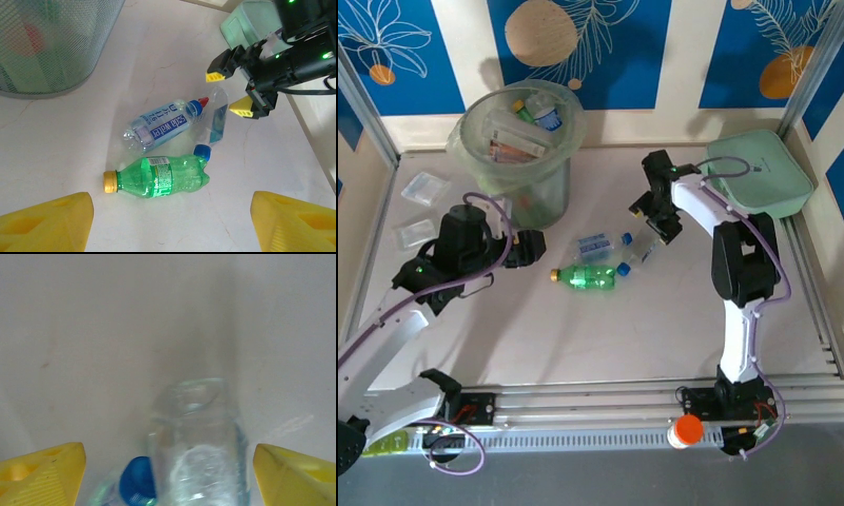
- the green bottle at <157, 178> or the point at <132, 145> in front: The green bottle at <157, 178>.
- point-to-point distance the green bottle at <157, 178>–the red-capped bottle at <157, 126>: 80 mm.
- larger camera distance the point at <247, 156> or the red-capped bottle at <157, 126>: The point at <247, 156>.
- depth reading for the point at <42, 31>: 182 mm.
